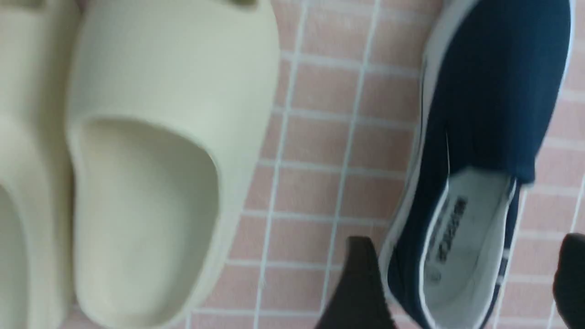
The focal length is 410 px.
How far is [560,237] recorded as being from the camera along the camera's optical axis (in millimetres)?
333

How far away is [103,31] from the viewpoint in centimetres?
20.7

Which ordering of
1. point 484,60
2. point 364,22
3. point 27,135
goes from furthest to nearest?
point 364,22 > point 484,60 > point 27,135

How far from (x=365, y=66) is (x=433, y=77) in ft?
0.160

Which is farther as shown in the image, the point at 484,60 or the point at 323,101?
the point at 323,101

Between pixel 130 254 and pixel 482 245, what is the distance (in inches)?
9.00

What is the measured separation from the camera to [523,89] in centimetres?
23.3

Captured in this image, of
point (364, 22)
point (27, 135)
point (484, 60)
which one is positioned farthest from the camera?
point (364, 22)

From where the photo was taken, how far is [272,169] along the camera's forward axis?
0.295 m

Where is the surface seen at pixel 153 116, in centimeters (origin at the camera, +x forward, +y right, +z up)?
(19.3, -6.5, 2.4)

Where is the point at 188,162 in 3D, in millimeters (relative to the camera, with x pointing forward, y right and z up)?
(270, -68, 3)

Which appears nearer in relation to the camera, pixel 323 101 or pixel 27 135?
pixel 27 135

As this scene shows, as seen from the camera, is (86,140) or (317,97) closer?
(86,140)

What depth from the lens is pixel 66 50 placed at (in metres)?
0.231

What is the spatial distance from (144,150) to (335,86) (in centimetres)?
13.6

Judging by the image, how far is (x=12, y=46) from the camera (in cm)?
21.1

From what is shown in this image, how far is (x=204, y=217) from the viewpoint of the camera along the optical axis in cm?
27.3

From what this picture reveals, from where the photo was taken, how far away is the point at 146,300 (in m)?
0.278

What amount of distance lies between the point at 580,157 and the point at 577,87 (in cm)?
5.4

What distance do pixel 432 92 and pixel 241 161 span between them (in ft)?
0.417

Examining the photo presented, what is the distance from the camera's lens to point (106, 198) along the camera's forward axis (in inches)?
9.83

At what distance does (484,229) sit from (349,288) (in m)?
0.219

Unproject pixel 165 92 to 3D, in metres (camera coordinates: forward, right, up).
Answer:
(0.198, -0.061, 0.036)
